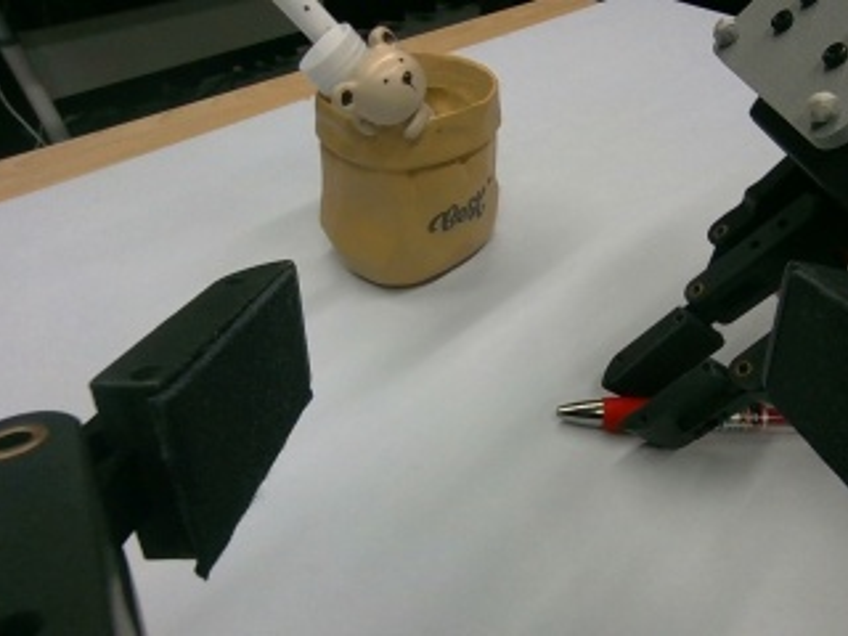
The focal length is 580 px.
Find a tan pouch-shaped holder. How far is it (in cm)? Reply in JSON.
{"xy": [409, 192], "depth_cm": 23.1}
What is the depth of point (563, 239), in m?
0.294
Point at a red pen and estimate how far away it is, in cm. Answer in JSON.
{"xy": [602, 414], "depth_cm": 20.6}
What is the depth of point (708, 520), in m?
0.185
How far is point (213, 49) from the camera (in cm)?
160.0
